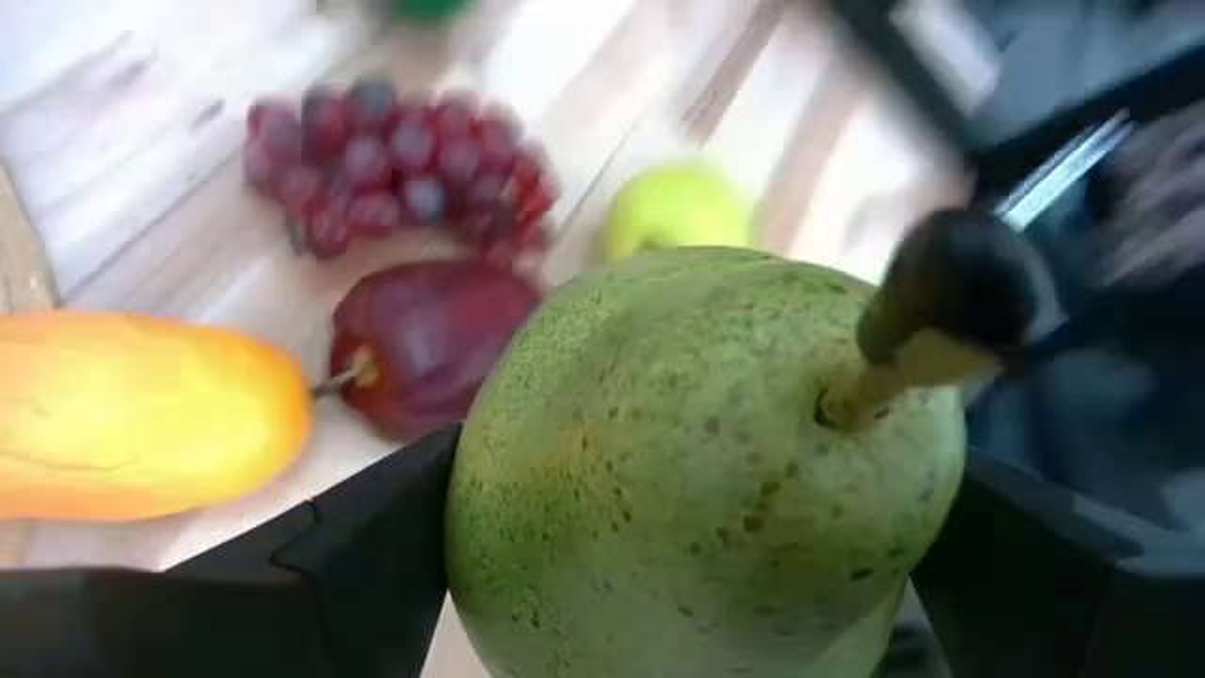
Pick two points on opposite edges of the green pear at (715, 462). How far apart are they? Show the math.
Physical size ~ 6.4 cm
Endpoints: (454, 462), (963, 462)
Size in the image = 963 - 454 = 509 px
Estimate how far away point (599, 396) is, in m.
0.072
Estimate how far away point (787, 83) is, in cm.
45.4
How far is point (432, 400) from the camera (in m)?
0.196
